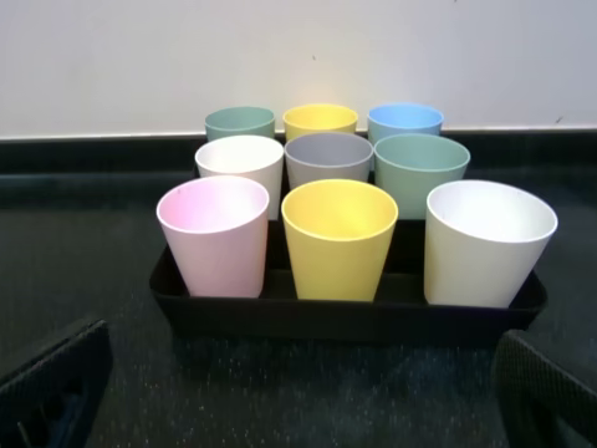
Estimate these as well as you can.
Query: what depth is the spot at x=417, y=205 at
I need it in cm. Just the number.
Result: 33.0
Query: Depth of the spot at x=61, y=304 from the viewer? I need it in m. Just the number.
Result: 0.316
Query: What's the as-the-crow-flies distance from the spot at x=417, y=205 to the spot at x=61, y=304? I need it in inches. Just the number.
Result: 11.8
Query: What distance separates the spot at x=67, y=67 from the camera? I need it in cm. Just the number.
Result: 45.2
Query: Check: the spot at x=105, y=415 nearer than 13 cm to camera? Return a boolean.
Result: False
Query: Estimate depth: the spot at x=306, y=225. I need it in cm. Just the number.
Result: 29.9
